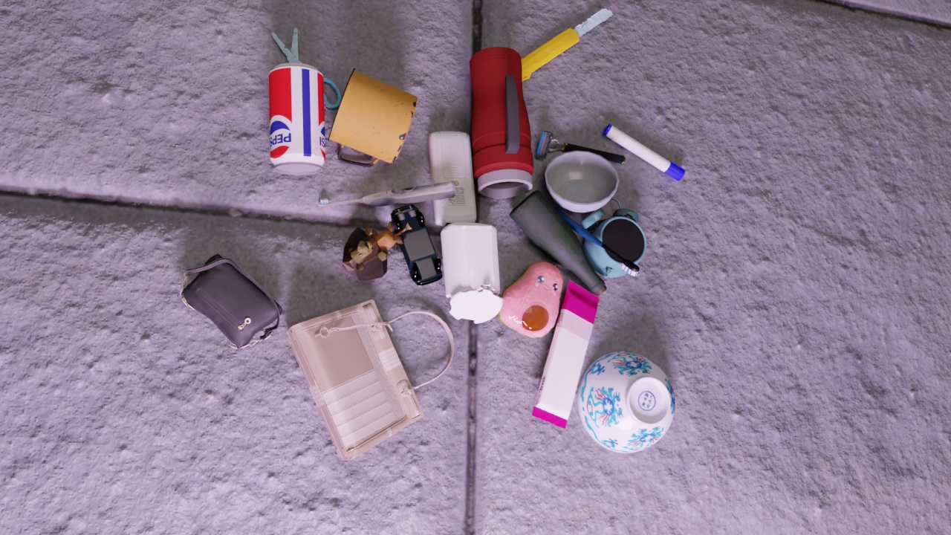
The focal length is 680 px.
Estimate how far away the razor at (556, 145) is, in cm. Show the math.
Opposite edges: (540, 135), (623, 163)
True size parallel to the image plane ~ 13.2 cm
Size in pixels = sqrt((623 - 540)**2 + (163 - 135)**2) = 88 px
Distance from the camera = focal length * true size / size in pixels = 680 * 13.2 / 88 = 102.0 cm
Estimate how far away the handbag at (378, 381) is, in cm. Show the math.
Opposite edges: (311, 395), (452, 334)
True size parallel to the image plane ~ 19.9 cm
Size in pixels = sqrt((452 - 311)**2 + (395 - 334)**2) = 154 px
Distance from the camera = focal length * true size / size in pixels = 680 * 19.9 / 154 = 87.9 cm
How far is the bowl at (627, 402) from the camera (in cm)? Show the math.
Opposite edges: (626, 351), (626, 453)
True size parallel to the image plane ~ 14.0 cm
Size in pixels = 453 - 351 = 102 px
Distance from the camera = focal length * true size / size in pixels = 680 * 14.0 / 102 = 93.3 cm
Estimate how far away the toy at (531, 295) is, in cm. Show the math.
Opposite edges: (534, 263), (534, 338)
True size parallel to the image plane ~ 10.4 cm
Size in pixels = 338 - 263 = 75 px
Distance from the camera = focal length * true size / size in pixels = 680 * 10.4 / 75 = 94.3 cm
